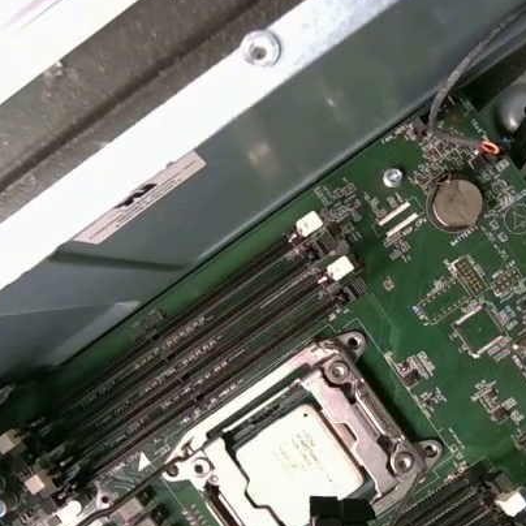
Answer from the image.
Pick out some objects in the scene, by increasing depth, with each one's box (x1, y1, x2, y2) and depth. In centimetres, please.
1. silver screw: [240, 30, 281, 68], 6.5 cm
2. silver screw: [383, 168, 404, 189], 21.1 cm
3. black RAM slot: [74, 280, 320, 456], 21.8 cm

